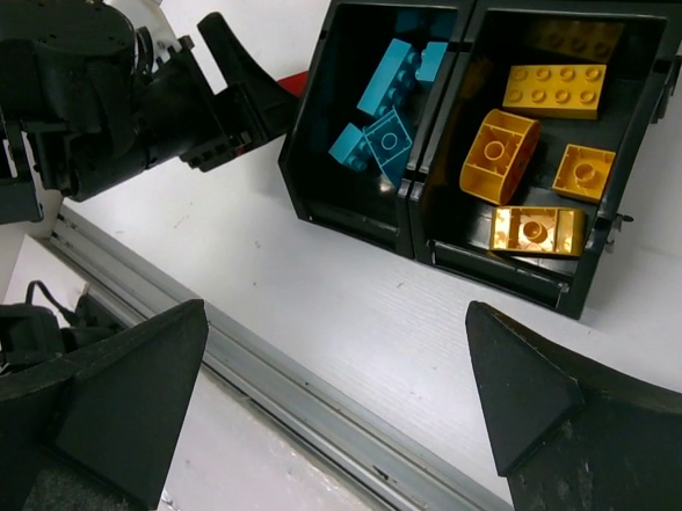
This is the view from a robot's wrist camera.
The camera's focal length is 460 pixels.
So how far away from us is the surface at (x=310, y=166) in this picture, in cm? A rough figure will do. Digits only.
38
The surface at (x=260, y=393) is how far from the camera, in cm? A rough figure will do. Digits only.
46
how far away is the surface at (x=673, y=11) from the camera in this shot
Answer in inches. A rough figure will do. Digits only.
9
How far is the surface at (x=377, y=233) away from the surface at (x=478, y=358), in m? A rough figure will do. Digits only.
0.23
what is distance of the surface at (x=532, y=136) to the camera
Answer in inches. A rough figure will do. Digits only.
12
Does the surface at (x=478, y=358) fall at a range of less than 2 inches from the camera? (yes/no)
no
